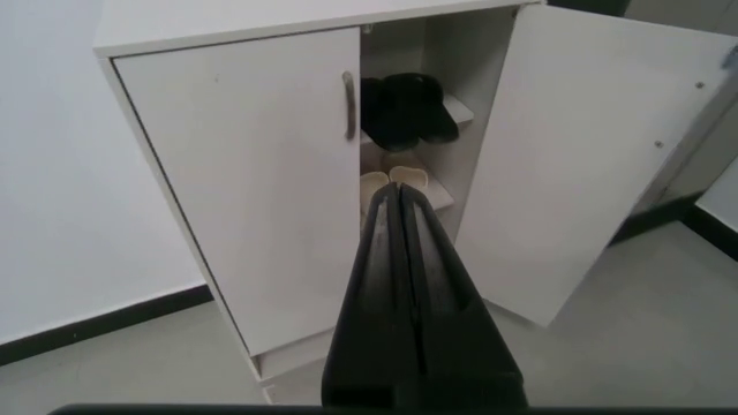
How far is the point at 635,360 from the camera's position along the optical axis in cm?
93.9

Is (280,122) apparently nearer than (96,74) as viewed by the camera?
Yes

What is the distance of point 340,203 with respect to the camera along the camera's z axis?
56.8cm

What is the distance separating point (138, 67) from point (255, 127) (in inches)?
4.85

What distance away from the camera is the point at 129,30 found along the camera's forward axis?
0.34 meters

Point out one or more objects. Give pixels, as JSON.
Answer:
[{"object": "pale slippers", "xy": [412, 178]}]

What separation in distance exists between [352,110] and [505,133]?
271 millimetres

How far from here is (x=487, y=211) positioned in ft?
2.32

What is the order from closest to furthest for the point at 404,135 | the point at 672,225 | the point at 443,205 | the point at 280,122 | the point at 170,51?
the point at 170,51 < the point at 280,122 < the point at 404,135 < the point at 443,205 < the point at 672,225

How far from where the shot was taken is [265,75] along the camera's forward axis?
0.39 meters

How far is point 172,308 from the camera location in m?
0.97

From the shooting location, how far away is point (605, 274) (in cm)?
110.4

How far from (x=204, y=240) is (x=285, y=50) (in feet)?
0.88

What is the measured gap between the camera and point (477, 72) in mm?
614

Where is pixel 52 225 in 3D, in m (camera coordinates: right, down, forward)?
(-0.601, 0.030, 0.720)

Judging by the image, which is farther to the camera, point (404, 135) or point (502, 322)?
point (502, 322)

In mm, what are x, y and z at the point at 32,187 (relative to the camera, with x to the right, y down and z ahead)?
(-588, -40, 663)

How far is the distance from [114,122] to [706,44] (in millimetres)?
828
